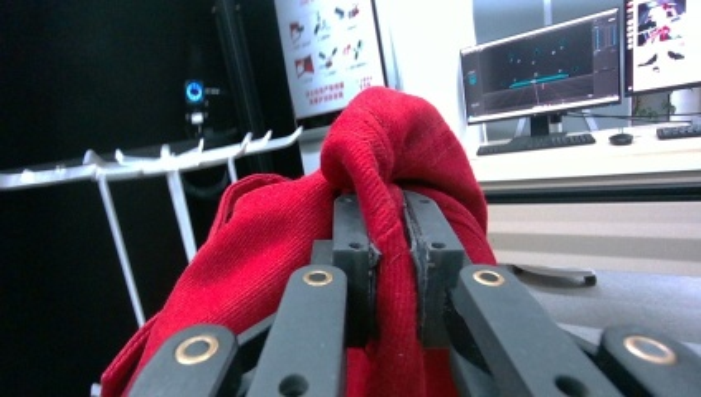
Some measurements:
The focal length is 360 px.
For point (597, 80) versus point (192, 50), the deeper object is point (597, 80).
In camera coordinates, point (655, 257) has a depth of 114 cm.
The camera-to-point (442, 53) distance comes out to 142 cm.
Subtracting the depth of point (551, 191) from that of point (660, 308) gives 27 cm.
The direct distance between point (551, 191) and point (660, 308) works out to 79 cm.
